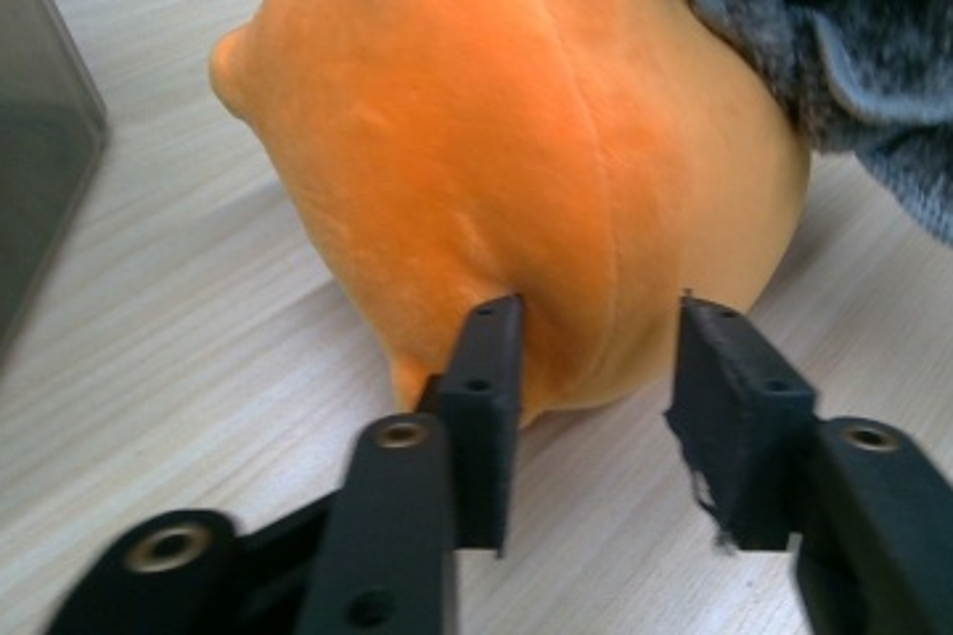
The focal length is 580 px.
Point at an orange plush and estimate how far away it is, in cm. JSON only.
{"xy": [541, 149], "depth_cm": 10.4}
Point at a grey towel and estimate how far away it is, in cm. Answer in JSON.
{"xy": [927, 85], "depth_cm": 11.1}
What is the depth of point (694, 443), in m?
0.09
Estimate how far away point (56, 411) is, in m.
0.15
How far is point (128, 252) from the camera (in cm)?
17.7
